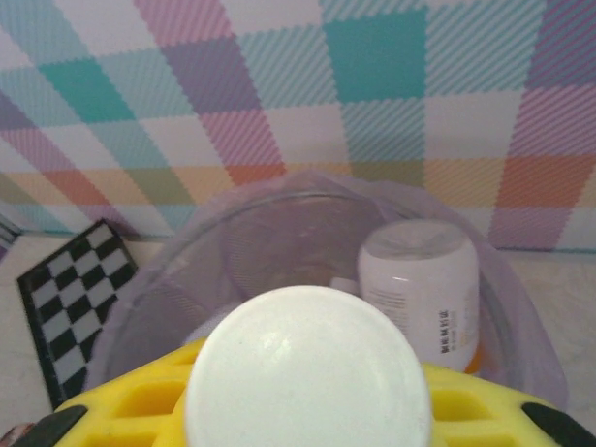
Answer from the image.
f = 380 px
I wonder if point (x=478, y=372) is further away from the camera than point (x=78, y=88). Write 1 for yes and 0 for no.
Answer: 0
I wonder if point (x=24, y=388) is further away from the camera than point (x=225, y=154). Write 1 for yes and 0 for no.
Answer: 1
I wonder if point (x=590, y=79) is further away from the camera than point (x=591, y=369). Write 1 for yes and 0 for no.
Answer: 0
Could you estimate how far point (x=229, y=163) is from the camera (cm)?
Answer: 51.8 cm
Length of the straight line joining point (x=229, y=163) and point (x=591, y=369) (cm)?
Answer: 49.8 cm
